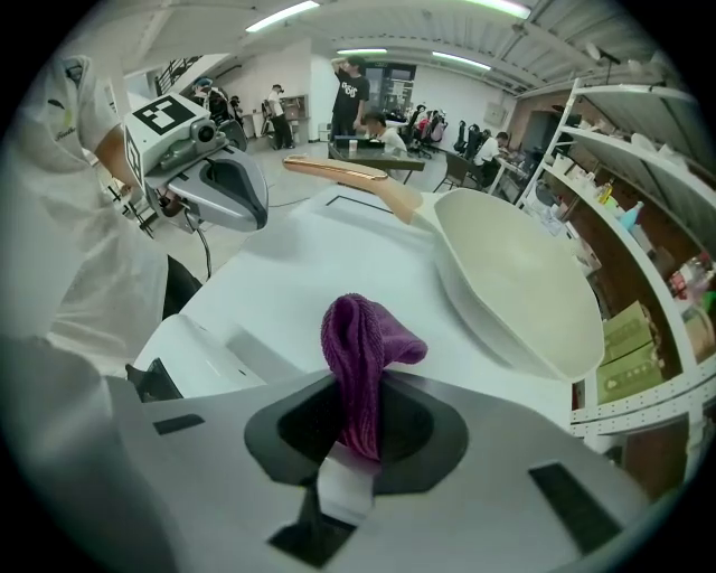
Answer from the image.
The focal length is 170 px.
**Guess how far pixel (x=430, y=182) is from the lens.
A) 2451 mm
B) 4121 mm
C) 6928 mm
D) 11649 mm**
A) 2451 mm

**For pixel (x=233, y=226) and the cloth near (x=360, y=346), which is farther from the camera?
A) the cloth near (x=360, y=346)
B) pixel (x=233, y=226)**
B) pixel (x=233, y=226)

**Depth reading at pixel (x=215, y=308)?
A) 123 mm
B) 184 mm**
B) 184 mm

**Where along the depth axis is pixel (x=337, y=310), counting from the camera?
A) 48 mm
B) 104 mm
C) 482 mm
D) 224 mm**
B) 104 mm

